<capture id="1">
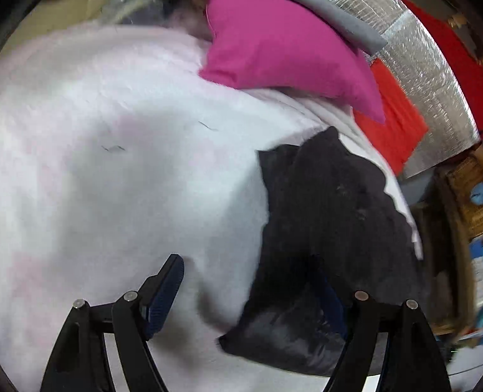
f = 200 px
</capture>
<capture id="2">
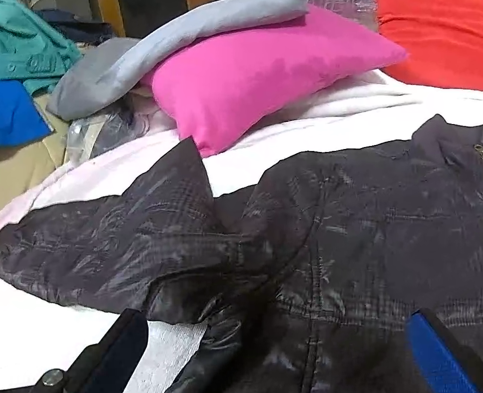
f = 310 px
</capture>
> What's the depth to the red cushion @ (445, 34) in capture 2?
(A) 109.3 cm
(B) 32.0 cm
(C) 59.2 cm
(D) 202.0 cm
(C)
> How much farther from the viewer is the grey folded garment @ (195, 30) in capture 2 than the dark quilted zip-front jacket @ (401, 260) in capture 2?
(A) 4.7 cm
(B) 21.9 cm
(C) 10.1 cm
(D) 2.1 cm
(B)
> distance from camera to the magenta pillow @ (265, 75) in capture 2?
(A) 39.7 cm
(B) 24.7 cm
(A)
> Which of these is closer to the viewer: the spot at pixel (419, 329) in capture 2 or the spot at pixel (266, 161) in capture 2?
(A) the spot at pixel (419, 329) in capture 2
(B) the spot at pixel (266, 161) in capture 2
(A)
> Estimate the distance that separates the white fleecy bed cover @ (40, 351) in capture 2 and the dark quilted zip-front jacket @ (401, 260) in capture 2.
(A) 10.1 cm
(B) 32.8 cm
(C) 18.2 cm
(B)
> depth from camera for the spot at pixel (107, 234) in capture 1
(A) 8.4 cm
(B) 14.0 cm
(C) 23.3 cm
(A)
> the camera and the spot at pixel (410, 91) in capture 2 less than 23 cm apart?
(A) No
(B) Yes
(A)
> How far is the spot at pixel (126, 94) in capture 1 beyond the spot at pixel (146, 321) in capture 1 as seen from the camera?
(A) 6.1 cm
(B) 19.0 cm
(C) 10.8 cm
(A)
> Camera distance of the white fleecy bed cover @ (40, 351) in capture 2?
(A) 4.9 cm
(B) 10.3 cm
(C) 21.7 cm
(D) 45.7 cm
(C)
